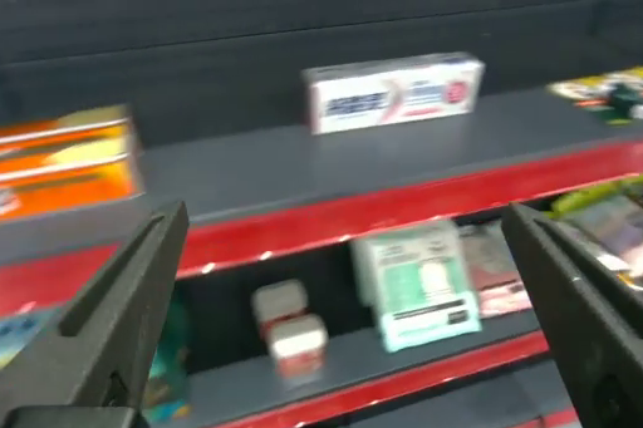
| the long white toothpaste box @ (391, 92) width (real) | 7 cm |
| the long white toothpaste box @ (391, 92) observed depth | 44 cm |
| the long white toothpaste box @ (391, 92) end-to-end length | 19 cm |
